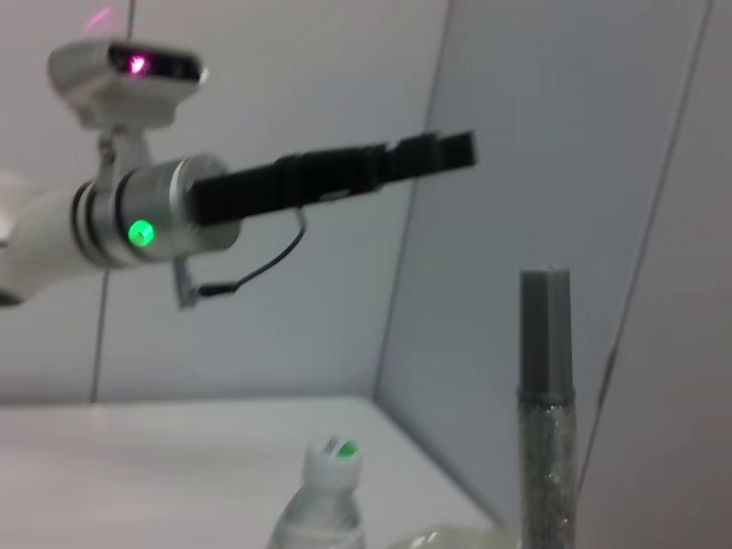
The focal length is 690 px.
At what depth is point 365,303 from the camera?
3.016 ft

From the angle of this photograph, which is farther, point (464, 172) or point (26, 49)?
point (464, 172)

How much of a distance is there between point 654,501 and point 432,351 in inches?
13.41

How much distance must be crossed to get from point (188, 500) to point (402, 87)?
529 millimetres

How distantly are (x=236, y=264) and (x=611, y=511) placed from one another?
0.492m

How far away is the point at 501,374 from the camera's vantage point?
697 millimetres

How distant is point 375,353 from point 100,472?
400 mm

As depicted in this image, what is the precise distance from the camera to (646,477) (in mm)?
527

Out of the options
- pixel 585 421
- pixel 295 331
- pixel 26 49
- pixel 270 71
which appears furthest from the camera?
pixel 295 331

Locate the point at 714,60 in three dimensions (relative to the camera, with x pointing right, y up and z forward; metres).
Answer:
(0.243, 0.154, 0.500)

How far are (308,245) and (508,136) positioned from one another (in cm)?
28.5

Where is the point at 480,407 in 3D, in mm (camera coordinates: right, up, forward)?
(112, -138, 724)

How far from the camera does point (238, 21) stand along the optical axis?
75.2cm

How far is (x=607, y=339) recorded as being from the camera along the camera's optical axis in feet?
1.875

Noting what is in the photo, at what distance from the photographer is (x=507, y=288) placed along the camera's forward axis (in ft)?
2.288

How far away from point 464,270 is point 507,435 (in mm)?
187

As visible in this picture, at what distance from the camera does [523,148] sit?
690mm

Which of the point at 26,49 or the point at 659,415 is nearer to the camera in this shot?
the point at 659,415

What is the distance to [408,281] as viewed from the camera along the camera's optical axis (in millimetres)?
886

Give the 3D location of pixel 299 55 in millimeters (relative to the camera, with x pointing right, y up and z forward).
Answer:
(-85, 250, 790)

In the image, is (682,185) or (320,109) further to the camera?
(320,109)

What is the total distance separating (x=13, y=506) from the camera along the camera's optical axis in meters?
0.578

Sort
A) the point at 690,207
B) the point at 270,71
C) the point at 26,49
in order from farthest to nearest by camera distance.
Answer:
the point at 270,71 > the point at 26,49 > the point at 690,207
